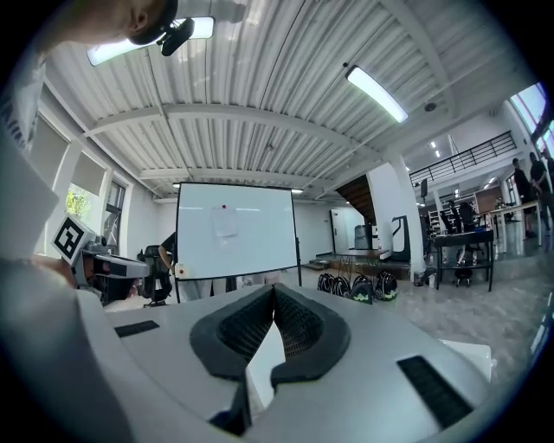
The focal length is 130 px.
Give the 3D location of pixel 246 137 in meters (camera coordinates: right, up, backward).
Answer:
(-0.519, 1.458, -2.097)

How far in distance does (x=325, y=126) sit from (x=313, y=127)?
277 mm

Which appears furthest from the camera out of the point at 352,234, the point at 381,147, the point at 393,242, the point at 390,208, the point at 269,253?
the point at 352,234

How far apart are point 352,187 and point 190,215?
15.121 ft

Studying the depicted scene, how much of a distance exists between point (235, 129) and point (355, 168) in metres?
3.143

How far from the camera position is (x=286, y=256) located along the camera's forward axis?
140.4cm

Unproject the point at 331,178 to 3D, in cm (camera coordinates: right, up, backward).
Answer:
(188.1, 133.0, -406.1)

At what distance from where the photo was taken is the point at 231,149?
7.762 feet

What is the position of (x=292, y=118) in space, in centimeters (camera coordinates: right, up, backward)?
(25.8, 154.4, -171.6)

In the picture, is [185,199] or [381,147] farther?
[381,147]

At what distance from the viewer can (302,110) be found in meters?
1.598

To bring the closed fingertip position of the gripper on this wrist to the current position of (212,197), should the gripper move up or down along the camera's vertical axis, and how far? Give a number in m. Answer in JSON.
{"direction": "up", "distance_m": 0.254}

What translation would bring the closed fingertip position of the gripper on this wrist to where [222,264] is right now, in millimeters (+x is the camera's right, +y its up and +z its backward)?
(-470, -363, -1005)

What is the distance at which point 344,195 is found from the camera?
4490 millimetres

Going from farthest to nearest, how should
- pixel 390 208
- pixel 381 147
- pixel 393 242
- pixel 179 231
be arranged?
pixel 390 208, pixel 393 242, pixel 381 147, pixel 179 231

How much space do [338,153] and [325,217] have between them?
10.316 feet

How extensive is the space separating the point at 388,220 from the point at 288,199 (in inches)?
126.73

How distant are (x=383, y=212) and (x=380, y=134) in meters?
1.981

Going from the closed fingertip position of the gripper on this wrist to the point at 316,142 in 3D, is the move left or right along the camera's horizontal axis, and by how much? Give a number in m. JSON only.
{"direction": "right", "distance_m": 0.824}

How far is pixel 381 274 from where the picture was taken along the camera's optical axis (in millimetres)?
1748

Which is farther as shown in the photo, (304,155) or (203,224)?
(304,155)

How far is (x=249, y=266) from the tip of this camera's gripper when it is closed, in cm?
120.7

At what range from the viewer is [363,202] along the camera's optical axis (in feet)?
14.221

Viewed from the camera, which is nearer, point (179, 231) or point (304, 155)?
point (179, 231)

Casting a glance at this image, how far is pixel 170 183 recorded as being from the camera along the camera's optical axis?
3.183 meters

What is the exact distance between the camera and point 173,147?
6.382 feet

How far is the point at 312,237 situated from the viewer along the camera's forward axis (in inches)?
203.96
